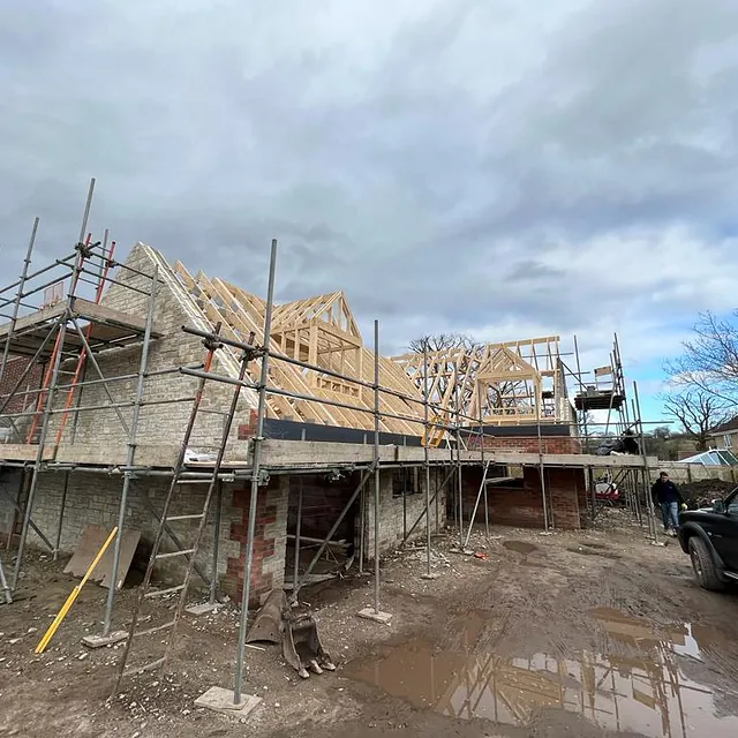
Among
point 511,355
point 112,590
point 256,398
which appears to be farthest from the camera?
point 511,355

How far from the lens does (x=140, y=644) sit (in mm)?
4828

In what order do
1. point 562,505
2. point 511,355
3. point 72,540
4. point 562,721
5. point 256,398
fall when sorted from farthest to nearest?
1. point 511,355
2. point 562,505
3. point 72,540
4. point 256,398
5. point 562,721

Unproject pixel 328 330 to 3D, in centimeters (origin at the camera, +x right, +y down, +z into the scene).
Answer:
(-89, -84, 909)

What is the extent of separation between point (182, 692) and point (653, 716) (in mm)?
4250

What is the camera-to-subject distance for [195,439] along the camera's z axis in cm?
693

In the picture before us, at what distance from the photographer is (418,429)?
1165 centimetres

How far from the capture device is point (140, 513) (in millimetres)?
7305

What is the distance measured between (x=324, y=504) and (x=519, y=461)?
238 inches

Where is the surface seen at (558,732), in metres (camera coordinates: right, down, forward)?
(1.55, 2.98, 3.41)

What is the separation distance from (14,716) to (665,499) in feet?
48.8

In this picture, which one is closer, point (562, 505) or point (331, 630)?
point (331, 630)

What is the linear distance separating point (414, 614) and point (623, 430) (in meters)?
12.9

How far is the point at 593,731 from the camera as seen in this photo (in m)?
3.44

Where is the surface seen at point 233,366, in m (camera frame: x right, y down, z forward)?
(-2.33, -0.05, 7.16)

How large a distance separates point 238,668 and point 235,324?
5945 millimetres

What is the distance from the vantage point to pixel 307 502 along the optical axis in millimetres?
10461

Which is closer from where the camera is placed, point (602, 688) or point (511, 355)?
point (602, 688)

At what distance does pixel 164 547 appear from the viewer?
6922 millimetres

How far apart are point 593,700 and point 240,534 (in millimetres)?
4677

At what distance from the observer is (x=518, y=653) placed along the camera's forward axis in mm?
4895

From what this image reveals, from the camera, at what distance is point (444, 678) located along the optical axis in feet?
14.1

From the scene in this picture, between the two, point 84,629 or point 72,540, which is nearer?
point 84,629
